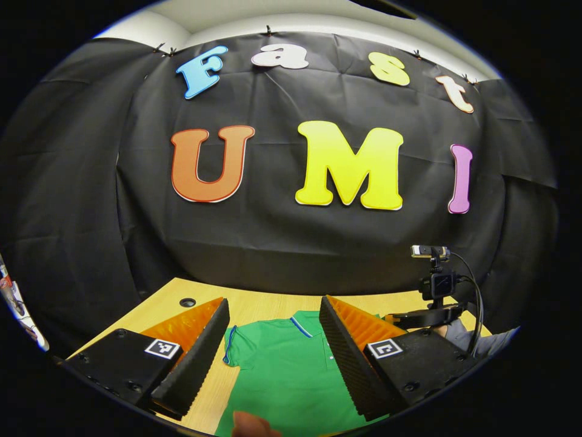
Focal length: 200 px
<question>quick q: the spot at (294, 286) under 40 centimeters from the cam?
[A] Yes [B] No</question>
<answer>B</answer>
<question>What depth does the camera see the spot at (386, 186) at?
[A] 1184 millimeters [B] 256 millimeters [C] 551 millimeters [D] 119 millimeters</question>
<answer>C</answer>
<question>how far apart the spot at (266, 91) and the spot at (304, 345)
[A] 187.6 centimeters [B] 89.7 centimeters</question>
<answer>B</answer>
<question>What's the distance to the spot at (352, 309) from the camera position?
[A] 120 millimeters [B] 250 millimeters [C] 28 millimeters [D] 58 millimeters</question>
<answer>A</answer>
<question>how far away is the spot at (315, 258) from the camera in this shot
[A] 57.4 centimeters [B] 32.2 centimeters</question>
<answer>A</answer>
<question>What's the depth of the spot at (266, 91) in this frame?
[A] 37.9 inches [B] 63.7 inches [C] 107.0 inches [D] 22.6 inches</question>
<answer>D</answer>
